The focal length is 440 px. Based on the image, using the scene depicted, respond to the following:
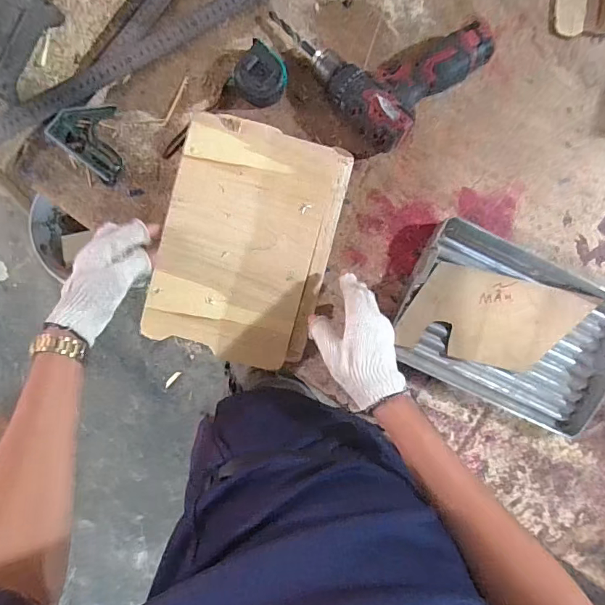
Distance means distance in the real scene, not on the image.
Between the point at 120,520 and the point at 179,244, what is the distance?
1116mm

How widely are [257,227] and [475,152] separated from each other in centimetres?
31.2

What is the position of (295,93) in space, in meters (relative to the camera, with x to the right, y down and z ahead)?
(-0.009, -0.272, 0.576)

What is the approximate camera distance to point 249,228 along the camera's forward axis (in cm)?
54.6

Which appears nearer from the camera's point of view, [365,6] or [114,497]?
[365,6]

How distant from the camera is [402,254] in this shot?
593 millimetres

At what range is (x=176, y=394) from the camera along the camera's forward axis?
4.297ft

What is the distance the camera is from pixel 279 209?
0.545 meters

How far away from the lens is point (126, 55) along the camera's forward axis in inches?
21.73

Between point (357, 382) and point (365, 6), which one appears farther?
point (365, 6)

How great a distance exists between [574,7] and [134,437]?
4.464 ft

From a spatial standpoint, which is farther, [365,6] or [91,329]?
[365,6]

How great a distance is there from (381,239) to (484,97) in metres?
0.232

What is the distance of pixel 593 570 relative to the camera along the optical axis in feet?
2.027

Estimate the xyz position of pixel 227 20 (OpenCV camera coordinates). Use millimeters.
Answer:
(-95, -358, 563)

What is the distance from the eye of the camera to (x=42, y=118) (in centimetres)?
53.7

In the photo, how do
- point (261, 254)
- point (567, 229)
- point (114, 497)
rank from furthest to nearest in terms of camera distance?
point (114, 497), point (567, 229), point (261, 254)

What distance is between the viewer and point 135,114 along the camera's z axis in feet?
1.834

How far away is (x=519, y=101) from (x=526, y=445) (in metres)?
0.468

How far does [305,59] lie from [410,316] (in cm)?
35.7

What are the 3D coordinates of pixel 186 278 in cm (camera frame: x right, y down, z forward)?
(-14.4, -2.9, 54.7)

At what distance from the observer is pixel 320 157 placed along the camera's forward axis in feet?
1.797

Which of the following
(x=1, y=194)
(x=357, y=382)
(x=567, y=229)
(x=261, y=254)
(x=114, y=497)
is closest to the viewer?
(x=357, y=382)
